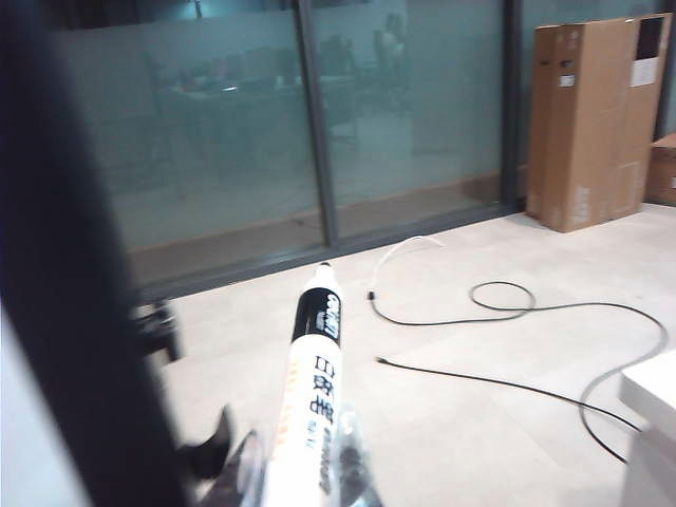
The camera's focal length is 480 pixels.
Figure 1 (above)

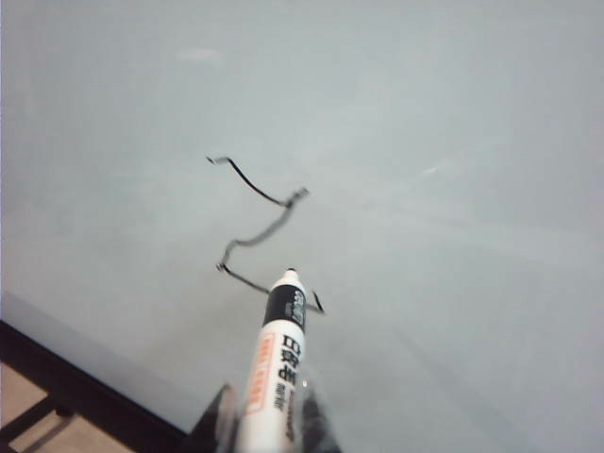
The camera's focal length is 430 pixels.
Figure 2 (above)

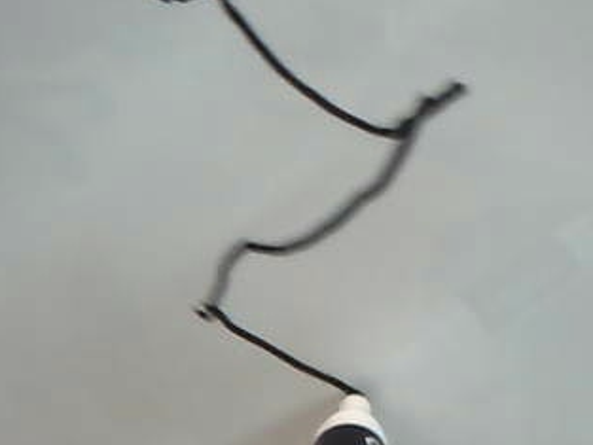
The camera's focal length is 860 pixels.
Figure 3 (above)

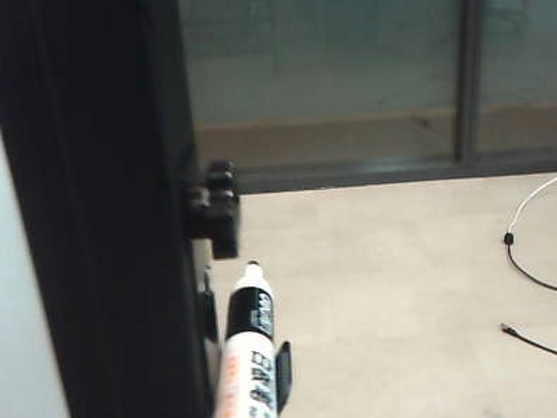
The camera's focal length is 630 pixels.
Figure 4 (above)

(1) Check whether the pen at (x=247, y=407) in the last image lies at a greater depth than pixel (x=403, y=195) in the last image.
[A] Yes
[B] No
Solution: B
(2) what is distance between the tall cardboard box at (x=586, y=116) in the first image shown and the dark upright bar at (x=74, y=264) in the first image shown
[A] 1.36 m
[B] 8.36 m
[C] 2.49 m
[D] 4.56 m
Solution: C
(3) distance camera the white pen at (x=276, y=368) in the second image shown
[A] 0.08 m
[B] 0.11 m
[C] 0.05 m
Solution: B
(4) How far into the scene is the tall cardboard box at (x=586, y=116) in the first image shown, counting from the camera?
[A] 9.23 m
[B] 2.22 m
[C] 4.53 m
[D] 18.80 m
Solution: B
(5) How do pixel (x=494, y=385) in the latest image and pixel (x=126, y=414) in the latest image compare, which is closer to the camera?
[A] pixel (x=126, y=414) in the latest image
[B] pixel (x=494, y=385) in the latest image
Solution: A
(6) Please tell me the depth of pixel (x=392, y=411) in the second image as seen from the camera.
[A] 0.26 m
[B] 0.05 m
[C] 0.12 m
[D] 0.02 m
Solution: A
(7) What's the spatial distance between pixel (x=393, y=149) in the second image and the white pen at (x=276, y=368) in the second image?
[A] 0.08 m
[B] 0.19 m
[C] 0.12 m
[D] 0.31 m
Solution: C
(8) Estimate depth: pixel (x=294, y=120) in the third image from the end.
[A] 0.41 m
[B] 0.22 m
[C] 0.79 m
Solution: B
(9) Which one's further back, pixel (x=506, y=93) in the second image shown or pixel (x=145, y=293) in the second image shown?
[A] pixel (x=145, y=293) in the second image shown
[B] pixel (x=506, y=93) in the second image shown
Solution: A
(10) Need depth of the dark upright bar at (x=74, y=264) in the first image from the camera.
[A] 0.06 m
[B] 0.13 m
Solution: B
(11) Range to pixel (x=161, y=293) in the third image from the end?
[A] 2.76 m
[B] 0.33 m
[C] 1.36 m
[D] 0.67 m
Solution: B
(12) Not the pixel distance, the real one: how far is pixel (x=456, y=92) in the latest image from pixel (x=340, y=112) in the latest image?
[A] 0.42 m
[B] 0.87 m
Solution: A
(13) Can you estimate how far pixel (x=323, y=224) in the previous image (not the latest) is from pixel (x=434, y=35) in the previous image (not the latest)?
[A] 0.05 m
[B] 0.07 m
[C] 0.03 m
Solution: A
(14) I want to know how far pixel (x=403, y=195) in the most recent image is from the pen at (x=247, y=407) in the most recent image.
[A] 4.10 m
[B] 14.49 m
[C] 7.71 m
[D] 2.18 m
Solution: D
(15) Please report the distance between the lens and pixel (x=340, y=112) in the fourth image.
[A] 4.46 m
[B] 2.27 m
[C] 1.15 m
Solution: B
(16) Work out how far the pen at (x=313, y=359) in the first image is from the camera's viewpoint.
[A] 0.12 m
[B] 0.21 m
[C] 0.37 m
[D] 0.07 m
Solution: A
